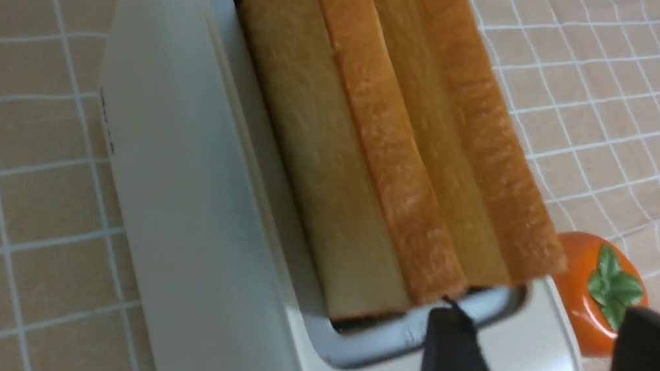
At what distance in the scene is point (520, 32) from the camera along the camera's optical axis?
54.0cm

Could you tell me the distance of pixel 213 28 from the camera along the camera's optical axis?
176 mm

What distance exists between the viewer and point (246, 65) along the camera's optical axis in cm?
17.7

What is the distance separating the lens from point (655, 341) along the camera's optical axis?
10.7cm

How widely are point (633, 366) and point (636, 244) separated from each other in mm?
453

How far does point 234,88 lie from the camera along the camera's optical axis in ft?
0.56

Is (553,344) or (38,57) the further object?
(38,57)

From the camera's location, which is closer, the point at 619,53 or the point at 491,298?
the point at 491,298

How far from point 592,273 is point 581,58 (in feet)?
0.91

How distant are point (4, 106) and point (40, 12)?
0.197ft

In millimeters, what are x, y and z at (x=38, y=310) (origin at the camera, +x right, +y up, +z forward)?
(-138, -59, 276)

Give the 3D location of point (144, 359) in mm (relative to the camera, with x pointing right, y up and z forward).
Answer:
(-91, -86, 289)

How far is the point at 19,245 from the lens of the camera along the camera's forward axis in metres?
0.28

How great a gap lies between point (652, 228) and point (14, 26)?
1.681ft

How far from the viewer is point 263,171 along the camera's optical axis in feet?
0.55

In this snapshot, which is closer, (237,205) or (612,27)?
(237,205)

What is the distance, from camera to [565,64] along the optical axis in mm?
555
